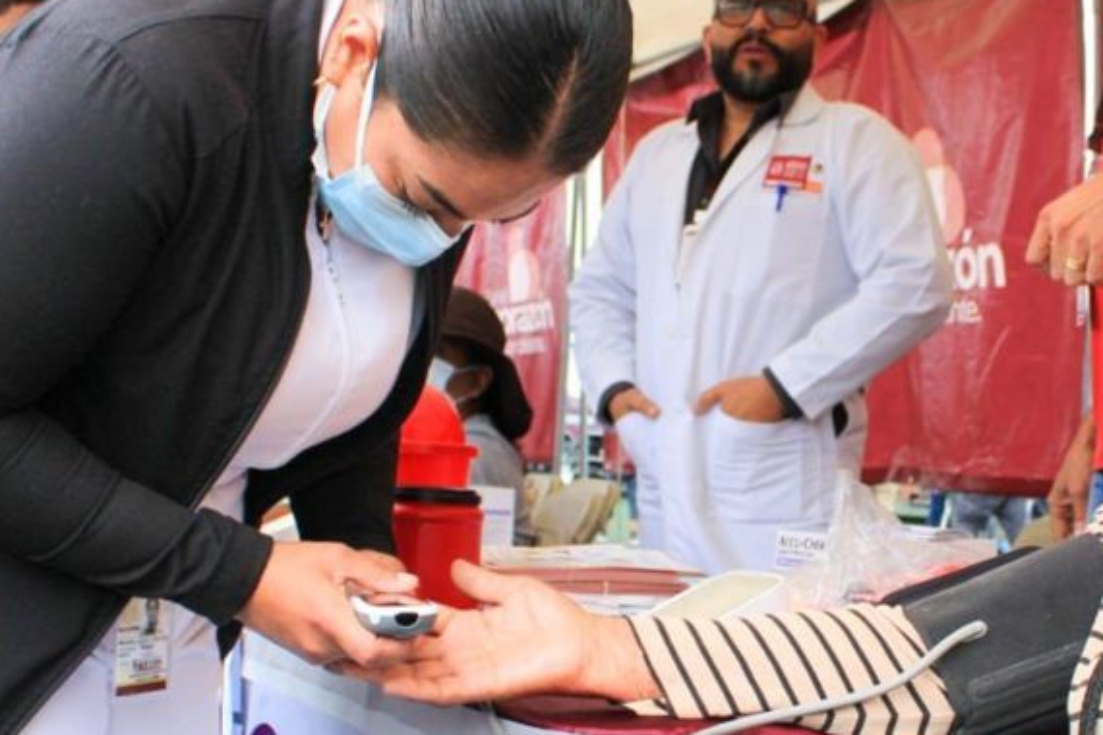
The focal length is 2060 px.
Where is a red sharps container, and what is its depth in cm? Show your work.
Position in the image: (436, 498)
Endpoints: (428, 387), (440, 600)
Span in pixels = √((440 − 428)² + (600 − 387)²) = 213 px
Physical span ≈ 14.0 cm
Depth = focal length × physical span ÷ span in pixels = 2060 × 14.0 ÷ 213 = 135.4 cm
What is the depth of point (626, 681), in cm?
108.7
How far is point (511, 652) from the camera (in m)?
1.097
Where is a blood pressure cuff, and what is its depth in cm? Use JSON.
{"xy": [1013, 639], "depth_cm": 113.4}
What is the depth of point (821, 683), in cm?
109.4
